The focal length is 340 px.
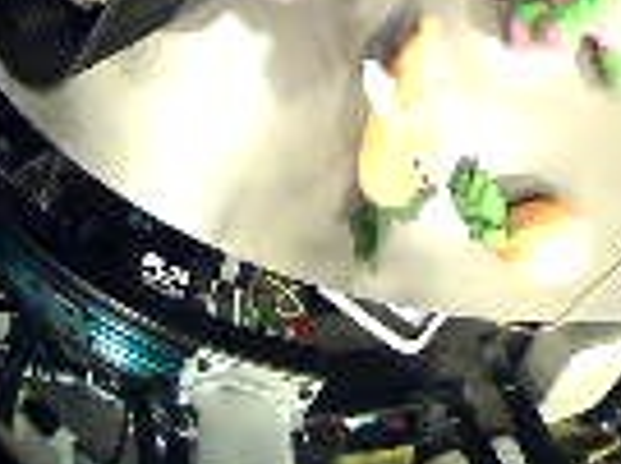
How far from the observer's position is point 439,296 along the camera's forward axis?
1.411ft

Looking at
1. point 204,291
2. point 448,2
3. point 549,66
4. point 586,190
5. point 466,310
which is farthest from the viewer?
point 204,291

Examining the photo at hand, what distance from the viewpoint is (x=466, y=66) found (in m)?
0.262

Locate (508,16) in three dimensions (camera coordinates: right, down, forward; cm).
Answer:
(17.0, -18.0, 22.9)

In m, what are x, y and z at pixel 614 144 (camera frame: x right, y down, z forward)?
(0.350, -0.063, 0.307)

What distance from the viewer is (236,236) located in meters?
0.385

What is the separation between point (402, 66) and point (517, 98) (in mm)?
139

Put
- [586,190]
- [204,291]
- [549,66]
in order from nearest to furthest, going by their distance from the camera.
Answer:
1. [549,66]
2. [586,190]
3. [204,291]

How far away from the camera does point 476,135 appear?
0.303 meters

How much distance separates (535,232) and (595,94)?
170mm

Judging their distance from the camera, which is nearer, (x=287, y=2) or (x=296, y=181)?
(x=287, y=2)

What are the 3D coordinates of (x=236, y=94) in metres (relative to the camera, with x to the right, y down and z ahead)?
(-0.068, -0.109, 0.297)

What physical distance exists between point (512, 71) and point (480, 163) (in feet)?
0.330

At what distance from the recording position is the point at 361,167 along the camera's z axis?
28.6 centimetres

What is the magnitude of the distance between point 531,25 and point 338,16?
0.168 meters

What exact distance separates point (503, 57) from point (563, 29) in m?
0.086

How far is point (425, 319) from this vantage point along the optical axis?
1156 millimetres

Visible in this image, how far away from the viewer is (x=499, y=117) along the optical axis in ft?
0.953

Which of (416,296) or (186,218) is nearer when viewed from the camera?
(186,218)

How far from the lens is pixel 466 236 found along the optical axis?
1.234 ft

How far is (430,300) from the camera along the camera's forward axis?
434 mm

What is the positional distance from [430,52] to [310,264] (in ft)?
0.834

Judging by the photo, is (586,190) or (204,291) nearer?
(586,190)
